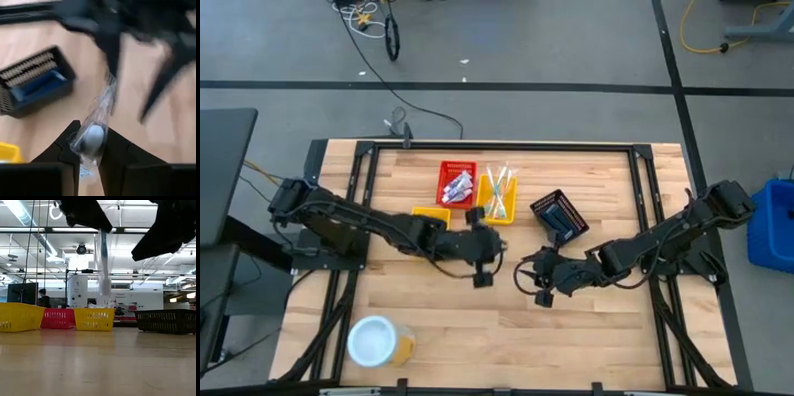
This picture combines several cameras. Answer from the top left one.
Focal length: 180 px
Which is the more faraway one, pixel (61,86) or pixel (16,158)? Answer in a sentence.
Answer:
Measured from the camera, the farther of pixel (61,86) and pixel (16,158) is pixel (61,86).
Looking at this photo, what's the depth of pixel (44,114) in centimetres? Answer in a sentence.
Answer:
The camera sees pixel (44,114) at a depth of 33.9cm.
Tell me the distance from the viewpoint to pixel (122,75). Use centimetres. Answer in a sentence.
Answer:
The z-distance from the camera to pixel (122,75) is 37.7cm.
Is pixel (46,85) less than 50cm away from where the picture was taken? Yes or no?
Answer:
Yes
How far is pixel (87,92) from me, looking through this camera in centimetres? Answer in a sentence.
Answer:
The camera is separated from pixel (87,92) by 36.0cm.
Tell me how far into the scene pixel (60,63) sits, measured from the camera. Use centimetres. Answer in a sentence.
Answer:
By my estimate, pixel (60,63) is 37.8cm from the camera.
